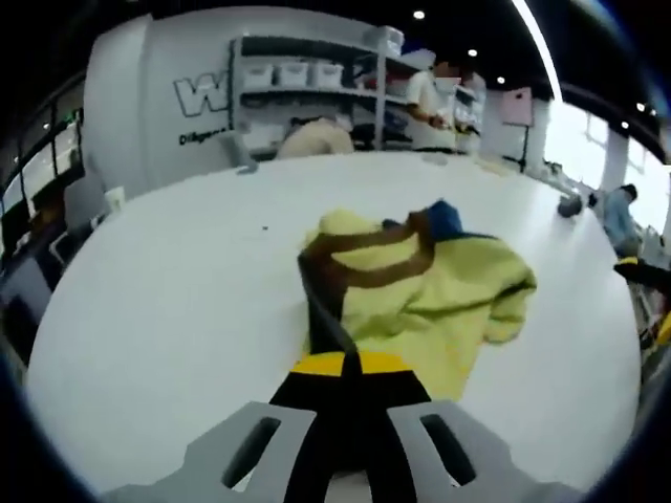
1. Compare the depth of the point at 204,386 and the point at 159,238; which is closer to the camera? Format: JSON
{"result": "point at 204,386"}
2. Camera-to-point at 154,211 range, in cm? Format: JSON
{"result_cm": 28.2}
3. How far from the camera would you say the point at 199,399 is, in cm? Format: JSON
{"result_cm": 9.7}
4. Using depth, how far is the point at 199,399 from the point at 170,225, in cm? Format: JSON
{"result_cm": 25.7}
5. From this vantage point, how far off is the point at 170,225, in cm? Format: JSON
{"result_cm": 25.2}
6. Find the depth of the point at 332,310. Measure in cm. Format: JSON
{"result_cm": 14.3}
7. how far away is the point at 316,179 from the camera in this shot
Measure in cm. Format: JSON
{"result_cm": 48.5}
